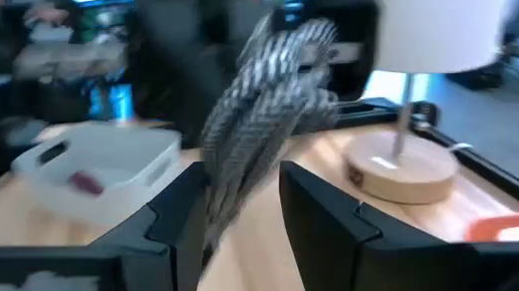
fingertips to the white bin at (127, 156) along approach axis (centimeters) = 36.8
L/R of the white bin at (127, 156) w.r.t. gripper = left
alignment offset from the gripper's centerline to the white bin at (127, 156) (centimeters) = left by 15.5, then down by 17.3
